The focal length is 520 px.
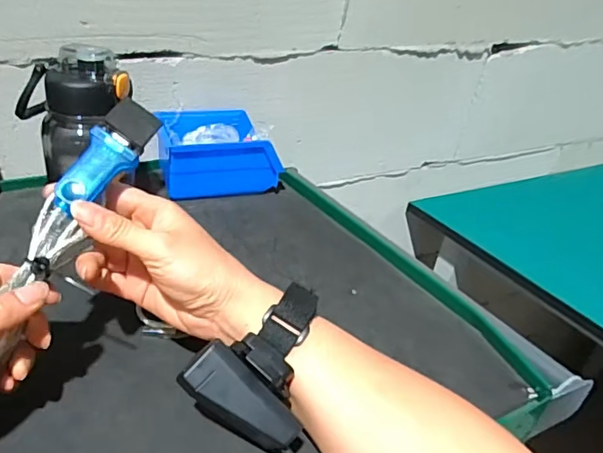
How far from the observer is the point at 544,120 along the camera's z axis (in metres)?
1.108

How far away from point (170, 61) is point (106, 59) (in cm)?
15.3

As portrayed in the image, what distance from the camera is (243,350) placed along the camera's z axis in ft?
0.958

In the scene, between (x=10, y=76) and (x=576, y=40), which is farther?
(x=576, y=40)

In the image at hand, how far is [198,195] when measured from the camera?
0.599 m

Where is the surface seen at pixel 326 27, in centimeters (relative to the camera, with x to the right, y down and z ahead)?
(2.7, -26.0, 70.9)

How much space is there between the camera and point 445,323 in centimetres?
45.8

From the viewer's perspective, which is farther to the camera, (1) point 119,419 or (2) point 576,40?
(2) point 576,40

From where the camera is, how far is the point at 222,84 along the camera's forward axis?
654mm

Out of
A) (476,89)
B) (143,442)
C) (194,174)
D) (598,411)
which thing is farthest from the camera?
(598,411)

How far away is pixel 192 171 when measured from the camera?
57.4 cm

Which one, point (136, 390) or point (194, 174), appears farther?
point (194, 174)

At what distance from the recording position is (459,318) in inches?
18.44

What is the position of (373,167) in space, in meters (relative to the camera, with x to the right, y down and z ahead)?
(0.112, -0.096, 0.888)

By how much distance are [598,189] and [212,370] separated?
1.133 metres

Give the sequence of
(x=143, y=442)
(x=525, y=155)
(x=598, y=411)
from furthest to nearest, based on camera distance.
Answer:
(x=598, y=411) > (x=525, y=155) > (x=143, y=442)

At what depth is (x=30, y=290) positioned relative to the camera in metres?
0.271

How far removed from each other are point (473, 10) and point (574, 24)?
0.841 ft

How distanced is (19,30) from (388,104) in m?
0.540

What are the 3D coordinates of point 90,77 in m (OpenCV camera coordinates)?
(-0.192, -0.135, 0.453)

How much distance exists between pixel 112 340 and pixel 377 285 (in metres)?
0.242

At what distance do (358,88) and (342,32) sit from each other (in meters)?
0.096

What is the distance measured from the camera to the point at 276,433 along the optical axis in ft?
0.920
